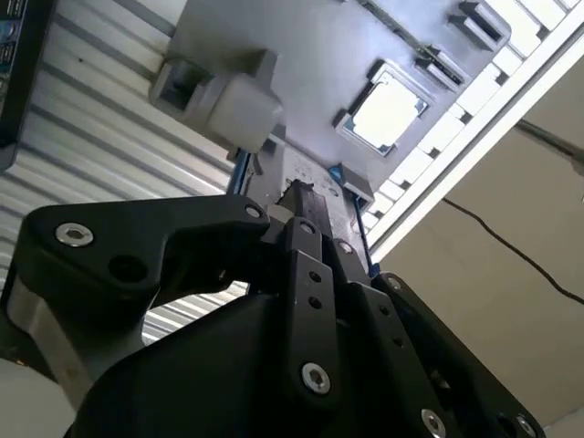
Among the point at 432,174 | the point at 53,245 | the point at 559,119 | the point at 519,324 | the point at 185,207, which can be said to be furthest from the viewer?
the point at 519,324

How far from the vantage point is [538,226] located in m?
1.332

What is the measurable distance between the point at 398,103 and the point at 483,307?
61.26 inches

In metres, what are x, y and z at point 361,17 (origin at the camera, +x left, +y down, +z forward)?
(-0.054, -0.149, 0.269)

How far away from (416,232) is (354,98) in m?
1.128

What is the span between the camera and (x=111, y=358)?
66mm

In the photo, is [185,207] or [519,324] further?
[519,324]

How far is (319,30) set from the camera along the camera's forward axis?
0.896 feet

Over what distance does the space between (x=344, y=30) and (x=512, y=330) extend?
1827 millimetres

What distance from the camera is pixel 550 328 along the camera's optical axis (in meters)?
1.650

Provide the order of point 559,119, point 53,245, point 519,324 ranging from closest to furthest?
1. point 53,245
2. point 559,119
3. point 519,324

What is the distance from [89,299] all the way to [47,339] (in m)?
0.014

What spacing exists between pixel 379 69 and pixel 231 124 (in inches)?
6.51

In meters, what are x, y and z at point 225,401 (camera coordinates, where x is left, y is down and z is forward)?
(0.011, 0.032, 0.062)

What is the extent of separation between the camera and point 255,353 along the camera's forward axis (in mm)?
74

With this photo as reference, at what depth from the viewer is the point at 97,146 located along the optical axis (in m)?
0.330

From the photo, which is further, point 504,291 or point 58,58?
point 504,291

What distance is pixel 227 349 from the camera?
0.072 m

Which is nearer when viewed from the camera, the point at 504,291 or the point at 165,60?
the point at 165,60

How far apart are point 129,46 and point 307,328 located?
0.967 feet

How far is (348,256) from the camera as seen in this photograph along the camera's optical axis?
0.400 ft

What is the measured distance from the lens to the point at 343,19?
26.9cm

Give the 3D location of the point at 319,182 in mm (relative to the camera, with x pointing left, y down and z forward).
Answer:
(-24, -27, 292)
